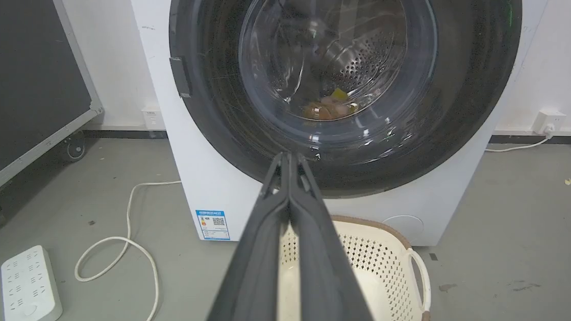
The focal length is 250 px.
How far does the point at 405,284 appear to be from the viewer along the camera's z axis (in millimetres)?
481

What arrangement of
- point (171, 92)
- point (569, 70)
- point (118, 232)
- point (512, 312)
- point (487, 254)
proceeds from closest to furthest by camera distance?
point (171, 92), point (512, 312), point (487, 254), point (118, 232), point (569, 70)

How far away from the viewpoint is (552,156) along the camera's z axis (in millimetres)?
954

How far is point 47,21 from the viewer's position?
805 millimetres

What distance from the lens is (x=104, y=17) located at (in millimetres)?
874

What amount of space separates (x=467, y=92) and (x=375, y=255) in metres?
0.40

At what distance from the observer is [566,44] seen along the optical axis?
794 millimetres

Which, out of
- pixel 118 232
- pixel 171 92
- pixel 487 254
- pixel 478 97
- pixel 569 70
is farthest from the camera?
pixel 569 70

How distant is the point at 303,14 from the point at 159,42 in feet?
0.76

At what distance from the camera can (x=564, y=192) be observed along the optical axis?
794mm

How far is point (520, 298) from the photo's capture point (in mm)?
546

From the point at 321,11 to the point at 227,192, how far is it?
0.41 m

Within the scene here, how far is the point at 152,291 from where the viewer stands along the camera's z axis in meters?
0.60

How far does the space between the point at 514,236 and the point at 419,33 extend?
2.231ft

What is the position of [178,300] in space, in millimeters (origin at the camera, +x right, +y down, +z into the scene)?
(-241, 318, 582)

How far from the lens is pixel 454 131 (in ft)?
1.27

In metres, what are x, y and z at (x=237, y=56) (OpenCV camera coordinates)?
(-0.079, -0.168, 0.398)

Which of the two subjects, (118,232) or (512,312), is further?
(118,232)

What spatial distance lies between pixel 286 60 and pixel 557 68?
1138 millimetres

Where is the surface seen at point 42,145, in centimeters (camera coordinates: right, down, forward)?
(-83.4, -5.2, 84.1)

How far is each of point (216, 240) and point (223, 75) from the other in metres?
0.48

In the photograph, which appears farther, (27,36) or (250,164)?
(27,36)
